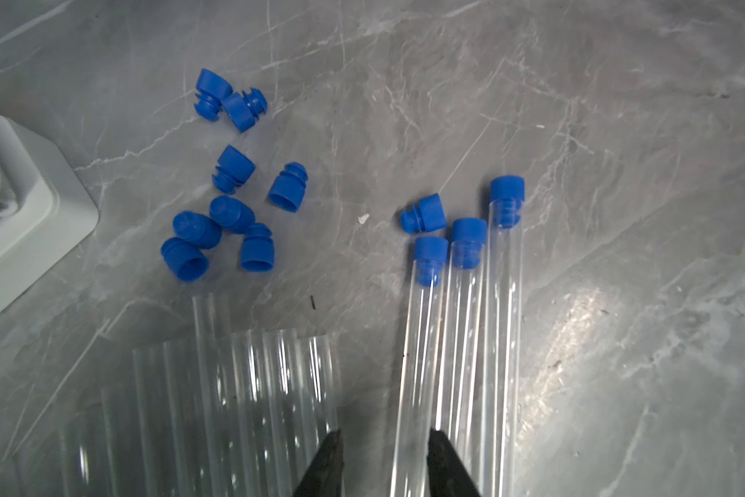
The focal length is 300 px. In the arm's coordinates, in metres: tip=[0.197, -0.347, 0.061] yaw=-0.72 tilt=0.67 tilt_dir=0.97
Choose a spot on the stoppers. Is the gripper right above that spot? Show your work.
Stoppers: pixel (233, 214)
Where the gripper would land: (401, 410)
Error right in the picture ≈ -0.079 m
Error up in the picture ≈ 0.087 m
Picture right, in the arm's axes = (cos(yaw), sin(yaw)) = (cos(-0.72), sin(-0.72)) = (0.752, -0.659)
Picture up, in the arm's axes = (-sin(yaw), cos(yaw)) = (0.659, 0.752)
Move = error right * picture right + error up * picture up = -0.079 * (0.752, -0.659) + 0.087 * (0.659, 0.752) = (-0.002, 0.117) m
Target = tip + move = (0.197, -0.347) + (-0.002, 0.117) = (0.195, -0.230) m
Length of the move = sqrt((-0.002)^2 + 0.117^2) = 0.117 m
Lined up (within 0.02 m)? 0.117 >= 0.02, so no
